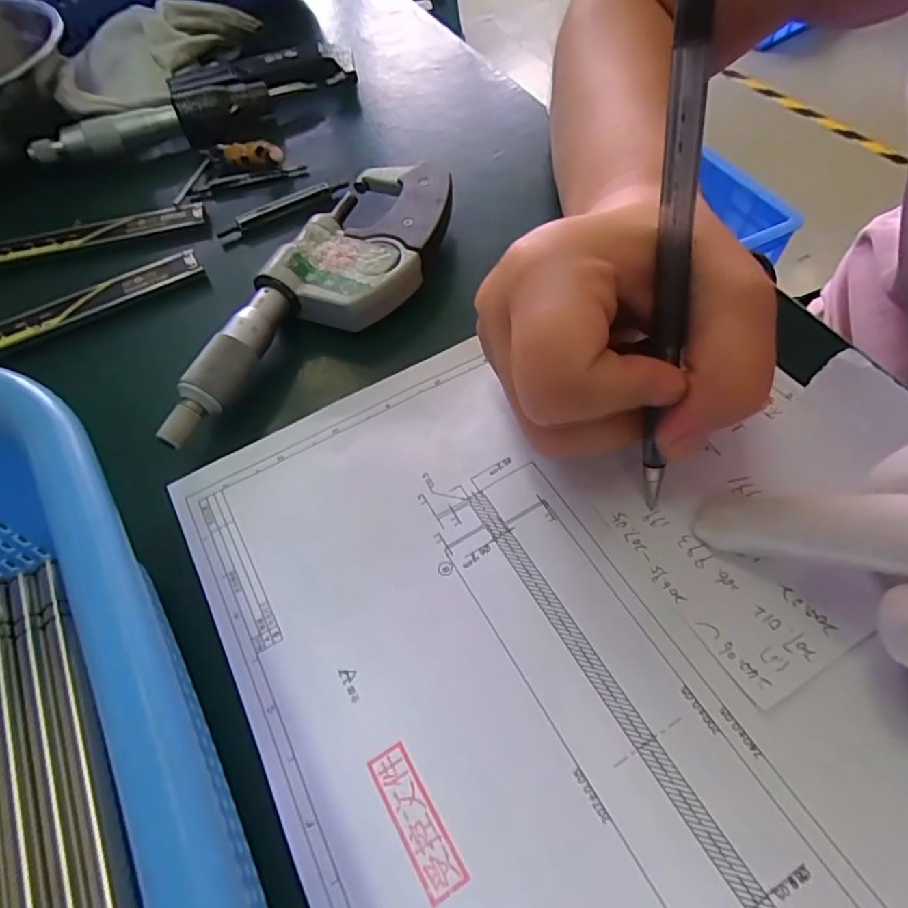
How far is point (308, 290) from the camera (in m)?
0.206
